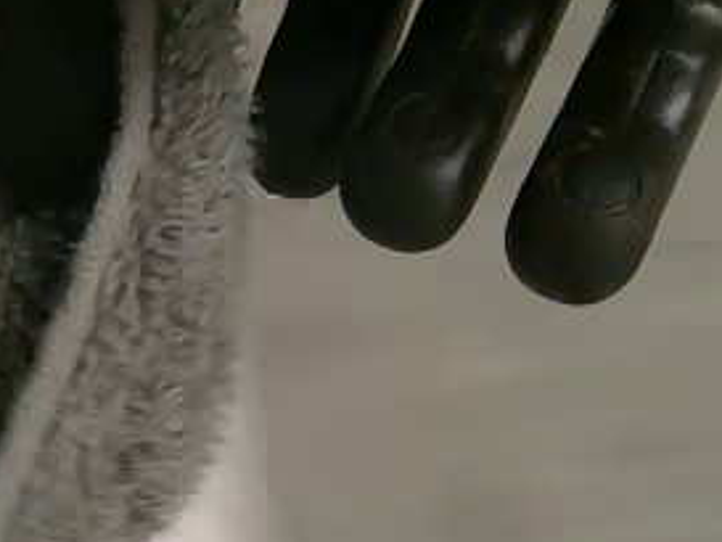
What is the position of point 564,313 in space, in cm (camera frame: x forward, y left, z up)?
(60.0, -11.3, -2.4)

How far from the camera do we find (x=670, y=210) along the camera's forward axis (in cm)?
58.1

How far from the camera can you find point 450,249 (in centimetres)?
62.3

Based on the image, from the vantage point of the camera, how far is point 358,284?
0.643 m

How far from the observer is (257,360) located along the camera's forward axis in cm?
66.5

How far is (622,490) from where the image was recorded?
588 mm

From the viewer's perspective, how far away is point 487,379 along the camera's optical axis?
0.615 m

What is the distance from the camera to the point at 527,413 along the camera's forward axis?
1.990ft

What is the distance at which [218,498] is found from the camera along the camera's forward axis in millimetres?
609

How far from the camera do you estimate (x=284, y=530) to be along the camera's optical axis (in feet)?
2.149
